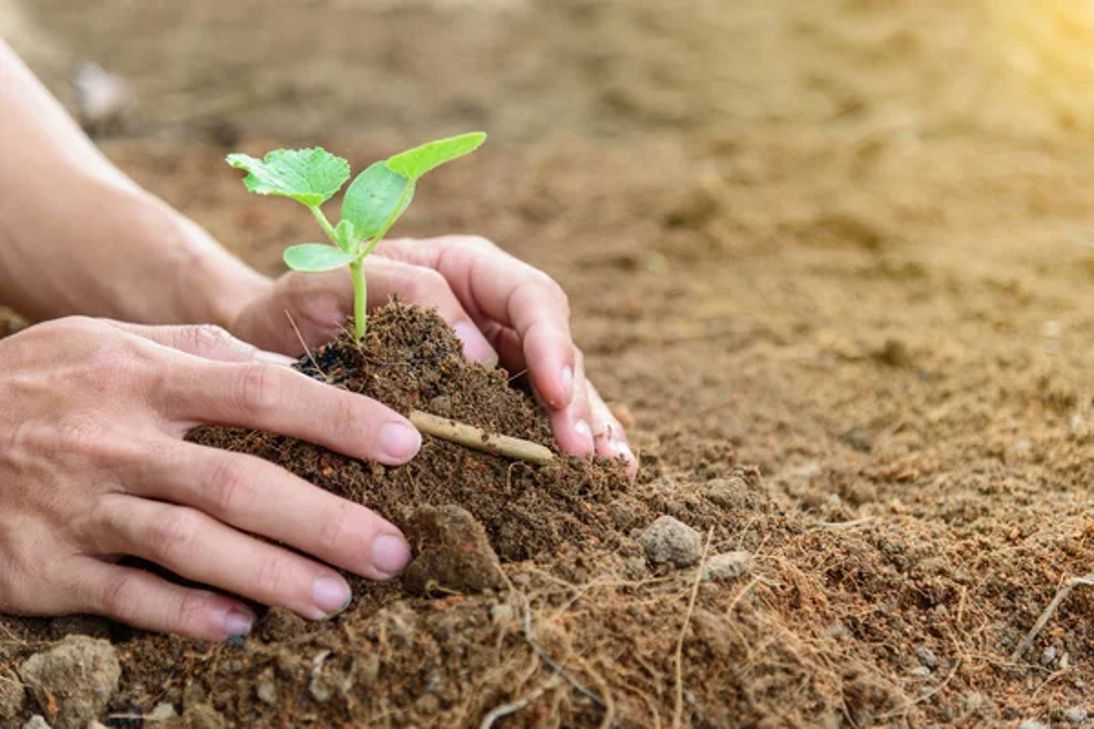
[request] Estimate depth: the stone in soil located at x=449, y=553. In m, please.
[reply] 0.479
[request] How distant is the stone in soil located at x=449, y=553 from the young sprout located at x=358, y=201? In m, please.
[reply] 0.113
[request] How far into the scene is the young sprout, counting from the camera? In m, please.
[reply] 0.505
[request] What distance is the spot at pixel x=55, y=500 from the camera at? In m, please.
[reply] 0.497
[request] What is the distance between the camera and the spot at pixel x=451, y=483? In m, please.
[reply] 0.513
